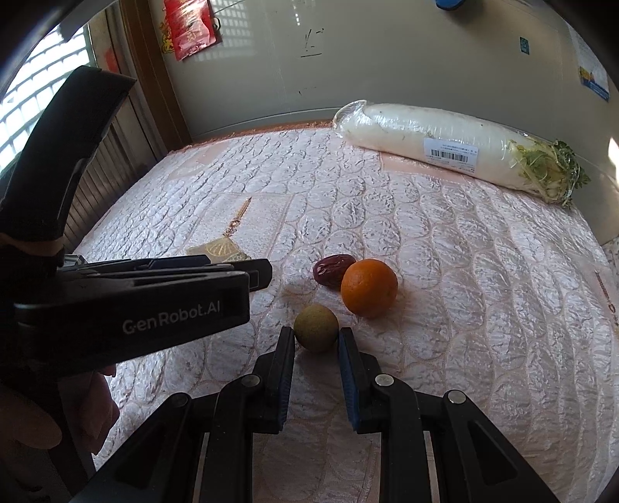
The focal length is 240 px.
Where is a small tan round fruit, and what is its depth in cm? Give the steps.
Location: (317, 327)
Endpoints: (300, 312), (332, 344)
Size in pixels = sqrt((332 - 300)^2 + (344 - 312)^2) = 45 px
Real size: about 2.3 cm
Distance from the camera = focal length * real size / size in pixels = 240 * 2.3 / 45 = 12.3 cm
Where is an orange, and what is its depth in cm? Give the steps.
Location: (368, 289)
Endpoints: (360, 316), (378, 260)
Size in pixels = sqrt((378 - 360)^2 + (316 - 260)^2) = 59 px
Real size: about 3.1 cm
Distance from the camera = focal length * real size / size in pixels = 240 * 3.1 / 59 = 12.6 cm
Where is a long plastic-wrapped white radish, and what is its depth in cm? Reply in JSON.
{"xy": [493, 152], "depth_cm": 16.2}
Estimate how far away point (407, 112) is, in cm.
20.3
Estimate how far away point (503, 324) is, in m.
0.11
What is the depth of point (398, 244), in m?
0.17
